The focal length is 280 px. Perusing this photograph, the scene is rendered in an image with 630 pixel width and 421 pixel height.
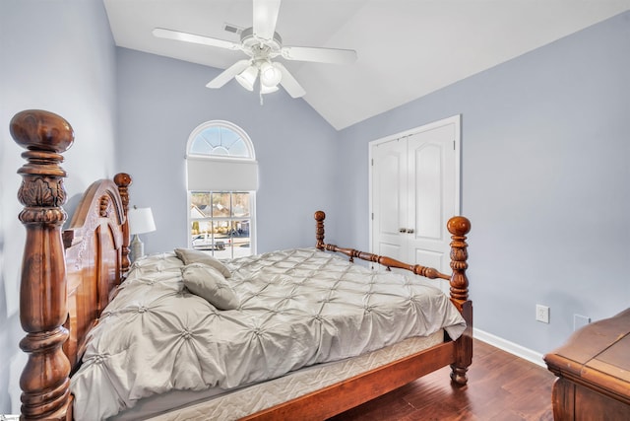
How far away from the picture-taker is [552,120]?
217 cm

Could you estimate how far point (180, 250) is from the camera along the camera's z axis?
2.11m

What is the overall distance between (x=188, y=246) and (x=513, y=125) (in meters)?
3.71

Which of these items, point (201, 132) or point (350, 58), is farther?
point (201, 132)

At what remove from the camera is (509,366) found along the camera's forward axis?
7.29ft

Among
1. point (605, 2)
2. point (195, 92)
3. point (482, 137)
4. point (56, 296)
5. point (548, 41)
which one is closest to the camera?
point (56, 296)

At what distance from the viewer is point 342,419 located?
1.66 meters

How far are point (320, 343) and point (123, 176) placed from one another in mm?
1990

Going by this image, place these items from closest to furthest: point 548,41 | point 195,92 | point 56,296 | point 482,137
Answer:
1. point 56,296
2. point 548,41
3. point 482,137
4. point 195,92

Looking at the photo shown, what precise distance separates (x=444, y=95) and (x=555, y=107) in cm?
105

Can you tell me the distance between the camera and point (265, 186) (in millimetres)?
3967

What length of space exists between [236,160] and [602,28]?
3.62 meters

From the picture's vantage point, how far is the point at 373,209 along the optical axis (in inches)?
157

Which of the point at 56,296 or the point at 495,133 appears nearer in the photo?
the point at 56,296

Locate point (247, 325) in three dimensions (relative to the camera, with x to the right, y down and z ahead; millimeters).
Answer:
(-309, 528, 1267)

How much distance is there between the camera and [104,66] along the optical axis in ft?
8.09

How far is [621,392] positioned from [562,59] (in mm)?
2440

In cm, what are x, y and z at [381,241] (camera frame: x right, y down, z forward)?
(93, 43, 387)

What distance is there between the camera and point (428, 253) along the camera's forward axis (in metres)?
3.19

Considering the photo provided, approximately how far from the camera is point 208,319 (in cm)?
125

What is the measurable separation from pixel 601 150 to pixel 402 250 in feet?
6.78

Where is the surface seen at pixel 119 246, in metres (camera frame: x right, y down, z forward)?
(-1.44, 0.27, 2.04)

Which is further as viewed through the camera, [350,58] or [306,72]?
[306,72]
